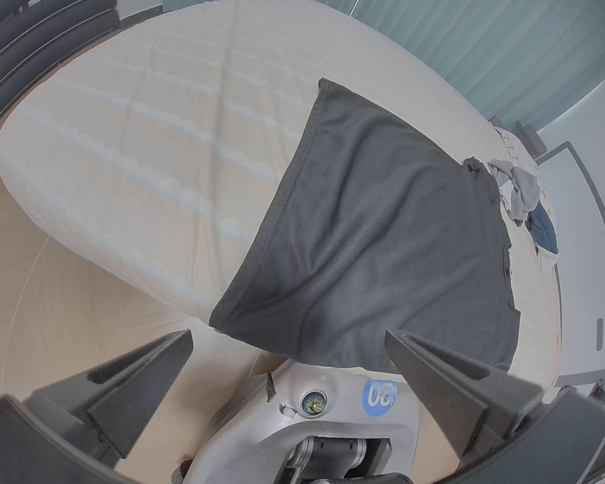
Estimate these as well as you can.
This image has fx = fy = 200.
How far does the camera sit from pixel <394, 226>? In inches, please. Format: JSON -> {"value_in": 9.7}
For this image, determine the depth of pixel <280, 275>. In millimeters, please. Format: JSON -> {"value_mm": 181}
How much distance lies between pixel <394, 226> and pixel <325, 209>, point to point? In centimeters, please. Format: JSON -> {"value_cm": 9.8}
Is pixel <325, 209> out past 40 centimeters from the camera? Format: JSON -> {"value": false}
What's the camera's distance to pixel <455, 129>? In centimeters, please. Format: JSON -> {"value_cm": 50.1}
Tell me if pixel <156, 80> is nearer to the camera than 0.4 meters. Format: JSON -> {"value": true}
